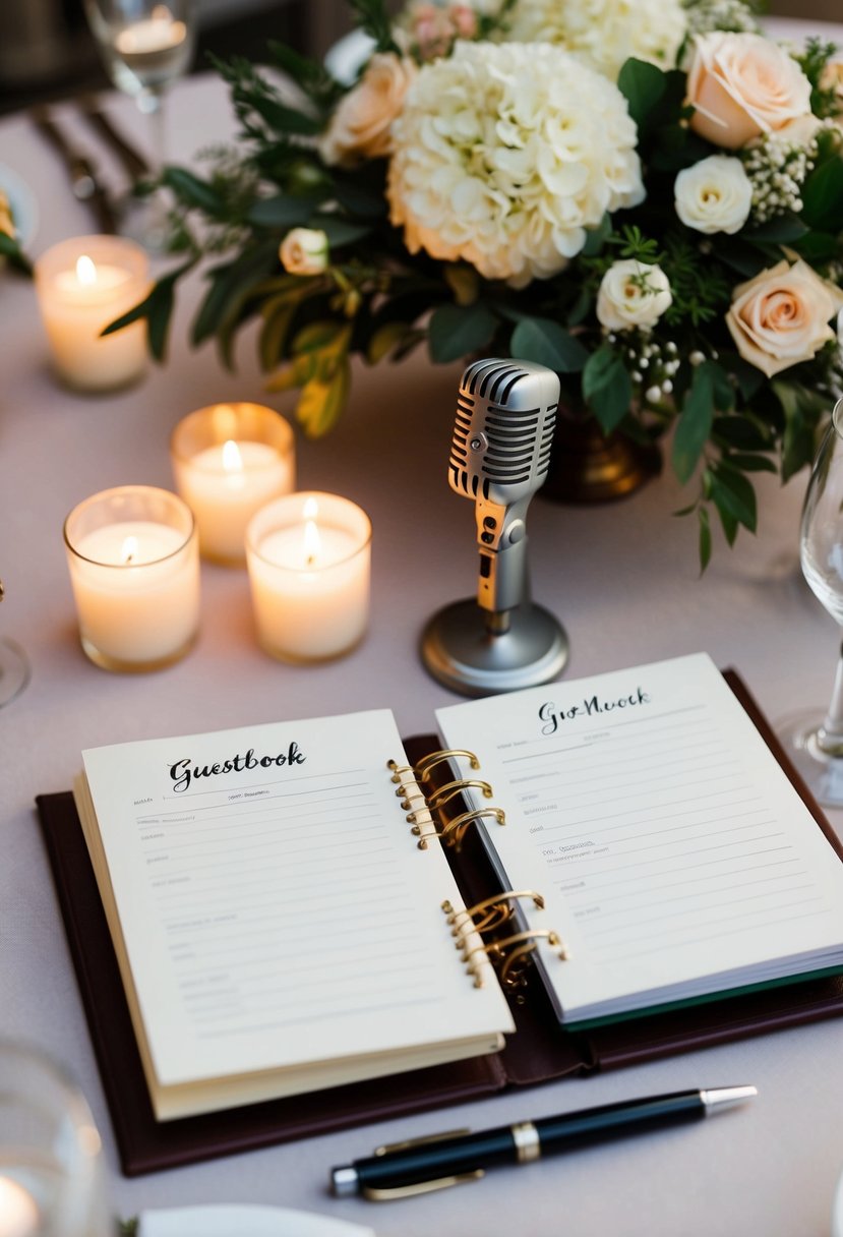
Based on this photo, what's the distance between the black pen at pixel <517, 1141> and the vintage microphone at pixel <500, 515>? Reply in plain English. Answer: The segment joining the black pen at pixel <517, 1141> and the vintage microphone at pixel <500, 515> has a length of 23.9 cm.
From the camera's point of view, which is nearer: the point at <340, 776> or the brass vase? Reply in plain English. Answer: Of the point at <340, 776> and the brass vase, nearest the camera position is the point at <340, 776>.
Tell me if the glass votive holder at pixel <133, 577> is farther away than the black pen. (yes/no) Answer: Yes.
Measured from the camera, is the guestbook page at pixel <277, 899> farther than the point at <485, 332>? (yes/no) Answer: No.
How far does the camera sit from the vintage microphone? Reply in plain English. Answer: Measured from the camera, the vintage microphone is 76.9 cm away.
